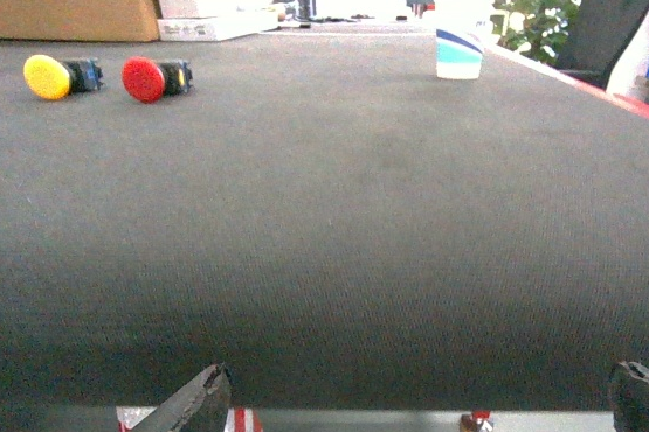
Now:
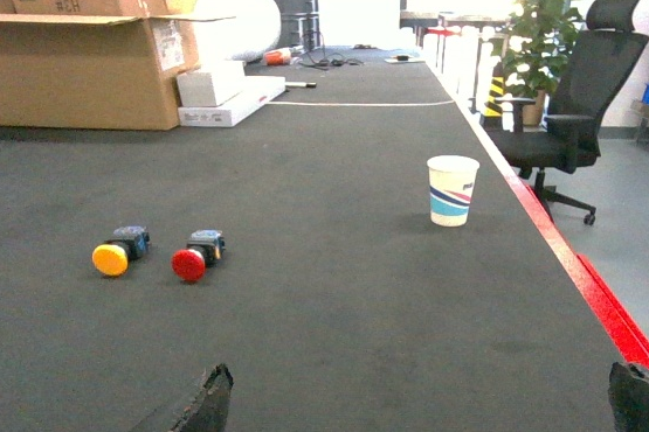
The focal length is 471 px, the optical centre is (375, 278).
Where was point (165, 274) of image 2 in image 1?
[115, 99]
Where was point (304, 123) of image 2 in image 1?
[296, 40]
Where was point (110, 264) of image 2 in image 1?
[46, 80]
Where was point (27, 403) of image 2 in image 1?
out of view
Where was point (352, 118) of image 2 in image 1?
[348, 38]
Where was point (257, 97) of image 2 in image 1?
[246, 21]
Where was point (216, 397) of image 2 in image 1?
on the gripper
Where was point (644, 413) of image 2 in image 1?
on the gripper
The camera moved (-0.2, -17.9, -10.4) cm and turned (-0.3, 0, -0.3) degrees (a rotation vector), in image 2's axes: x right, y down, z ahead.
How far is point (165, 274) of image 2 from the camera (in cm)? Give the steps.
Same point in image 1: (115, 99)
Lens distortion: small
With the camera's turn undone = (115, 99) rotated by (0.3, 0, 0.3) degrees = (115, 95)
Parallax in y = 95 - 274 = -179 px
Pixels from centre = 95 - 278 = -183 px
Depth = (focal length × move down - pixels from centre × move ahead) / parallax = (471 × (-17.9) - (-183) × (-10.4)) / (-179) = (-8430.9 - 1903.2) / (-179) = -10334.1 / (-179) = 57.7 cm
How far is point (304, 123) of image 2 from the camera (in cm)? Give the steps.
Same point in image 1: (296, 40)
Lens distortion: small
With the camera's turn undone = (296, 40) rotated by (0.3, 0, 0.3) degrees = (297, 36)
Parallax in y = 36 - 123 = -87 px
Pixels from centre = 36 - 278 = -242 px
Depth = (focal length × move down - pixels from centre × move ahead) / parallax = (471 × (-17.9) - (-242) × (-10.4)) / (-87) = (-8430.9 - 2516.8) / (-87) = -10947.7 / (-87) = 125.8 cm
